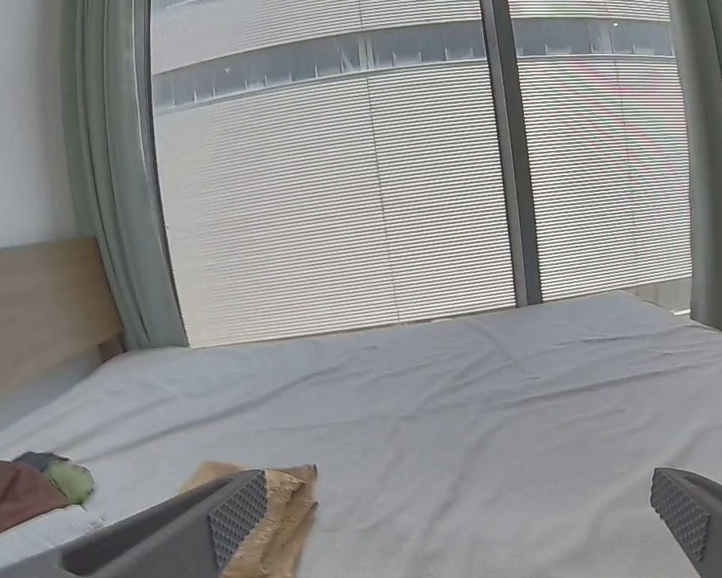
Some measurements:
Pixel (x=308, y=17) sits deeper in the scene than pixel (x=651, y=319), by 0.5 meters.
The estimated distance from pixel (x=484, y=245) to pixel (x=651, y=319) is 0.7 meters.
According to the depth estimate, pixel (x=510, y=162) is 1.4 meters from the camera.
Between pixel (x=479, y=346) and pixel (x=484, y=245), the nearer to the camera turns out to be pixel (x=479, y=346).
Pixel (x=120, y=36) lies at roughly 1.4 meters from the camera.
